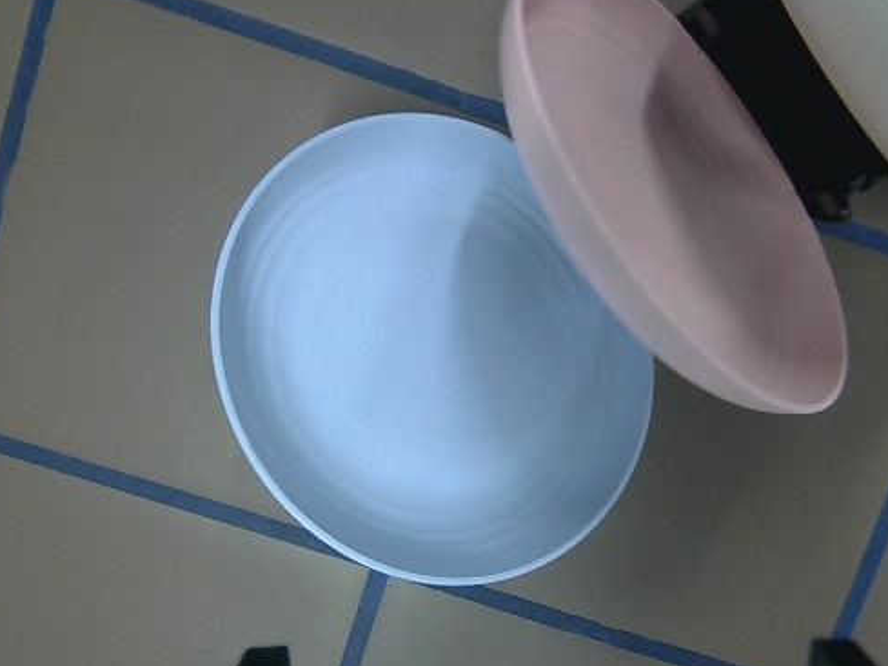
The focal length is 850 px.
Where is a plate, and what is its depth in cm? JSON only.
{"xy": [434, 392], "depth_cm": 41.3}
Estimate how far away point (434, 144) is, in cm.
39.3
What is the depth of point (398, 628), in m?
0.440
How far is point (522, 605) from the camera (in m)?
0.439
